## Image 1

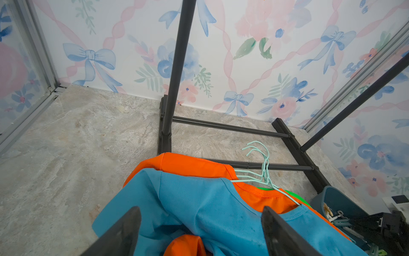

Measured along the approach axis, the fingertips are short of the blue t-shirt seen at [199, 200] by 3.4 in.
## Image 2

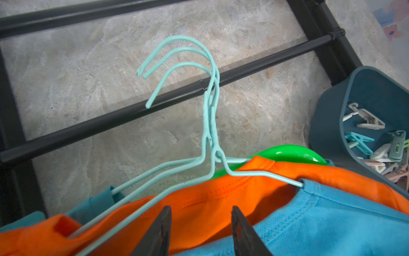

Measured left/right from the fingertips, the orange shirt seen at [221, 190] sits 0.6 in to the right.
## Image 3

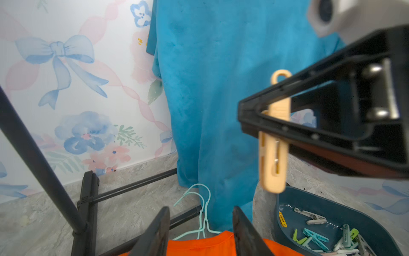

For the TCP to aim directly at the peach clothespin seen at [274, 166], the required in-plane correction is 1.8 in to the right and 1.1 in up.
